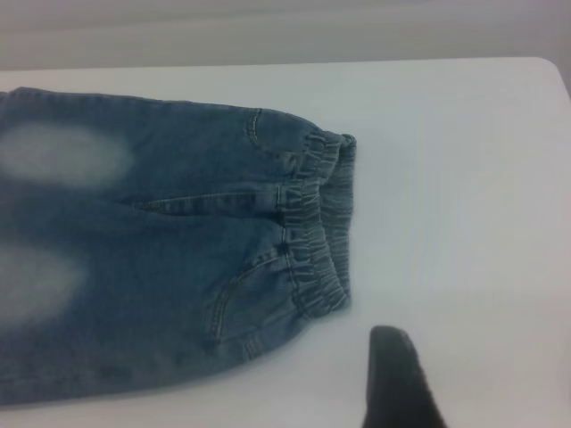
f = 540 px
The z-distance from the camera to the spot at (37, 68) is 0.85 m.
The image puts the spot at (201, 37) at a depth of 0.77 m.
Looking through the camera, the spot at (467, 390) is about 0.41 m away.
Relative to the camera, the spot at (350, 45) is deeper than the spot at (175, 308) by 0.28 m.
